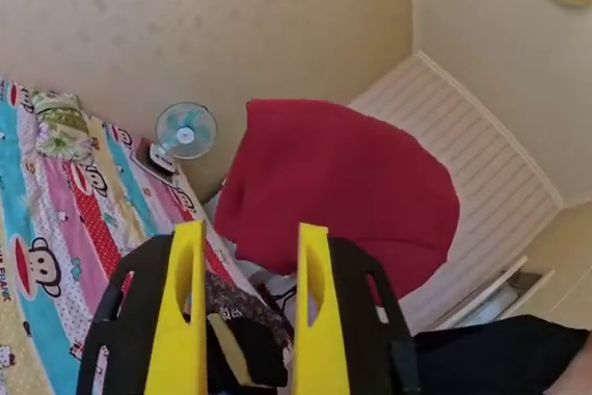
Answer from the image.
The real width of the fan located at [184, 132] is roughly 1.1 ft.
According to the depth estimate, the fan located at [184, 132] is 5.0 ft from the camera.
